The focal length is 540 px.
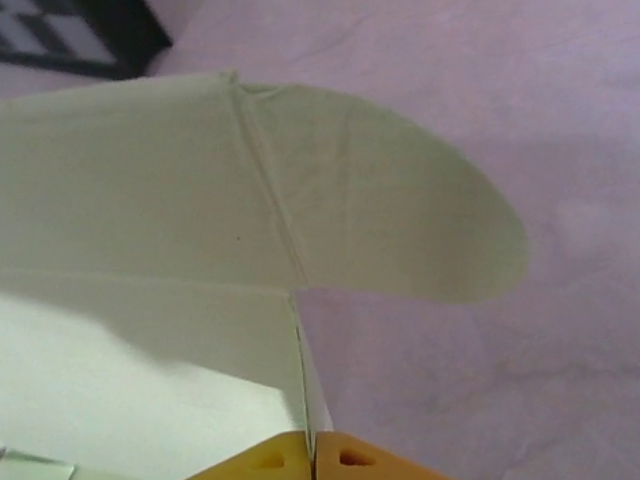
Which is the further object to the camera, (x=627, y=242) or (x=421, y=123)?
(x=421, y=123)

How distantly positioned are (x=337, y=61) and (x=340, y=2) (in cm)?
5.8

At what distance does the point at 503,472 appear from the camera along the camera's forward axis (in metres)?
0.207

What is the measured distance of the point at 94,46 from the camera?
38.2 centimetres

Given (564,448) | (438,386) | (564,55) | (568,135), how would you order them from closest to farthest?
(564,448)
(438,386)
(568,135)
(564,55)

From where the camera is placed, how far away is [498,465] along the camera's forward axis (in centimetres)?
20.9

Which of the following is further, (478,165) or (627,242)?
(478,165)

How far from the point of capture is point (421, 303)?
250 millimetres

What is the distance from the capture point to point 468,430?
21.8cm

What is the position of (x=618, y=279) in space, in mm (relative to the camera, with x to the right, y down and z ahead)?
(128, 17, 231)

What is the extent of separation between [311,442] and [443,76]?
0.901 feet

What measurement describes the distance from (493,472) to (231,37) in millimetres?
333

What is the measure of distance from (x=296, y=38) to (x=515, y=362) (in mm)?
260

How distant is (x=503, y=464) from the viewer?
0.684 ft

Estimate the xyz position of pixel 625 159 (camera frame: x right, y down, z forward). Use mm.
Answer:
(145, -38, 257)

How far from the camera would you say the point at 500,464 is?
0.209 meters

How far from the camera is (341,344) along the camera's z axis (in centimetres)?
25.3

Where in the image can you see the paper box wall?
[122,343]
